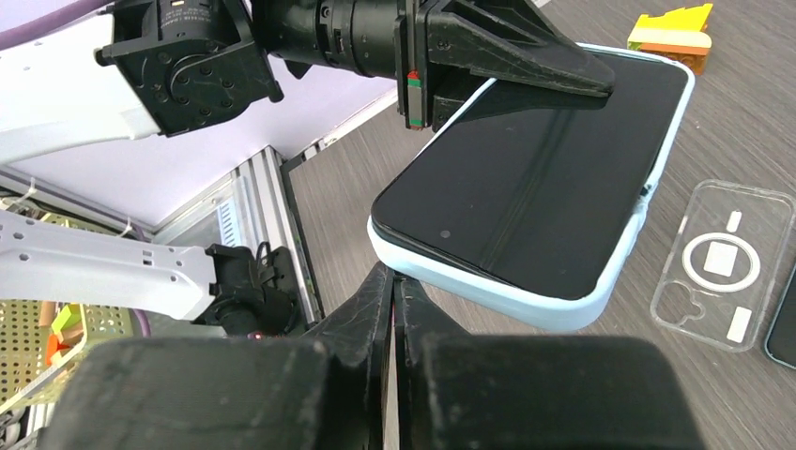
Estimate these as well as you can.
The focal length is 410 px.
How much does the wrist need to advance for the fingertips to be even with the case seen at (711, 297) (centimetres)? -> 9.6 cm
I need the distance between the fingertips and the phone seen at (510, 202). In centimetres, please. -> 5.0 cm
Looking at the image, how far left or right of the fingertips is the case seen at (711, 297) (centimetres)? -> right by 27.8 cm
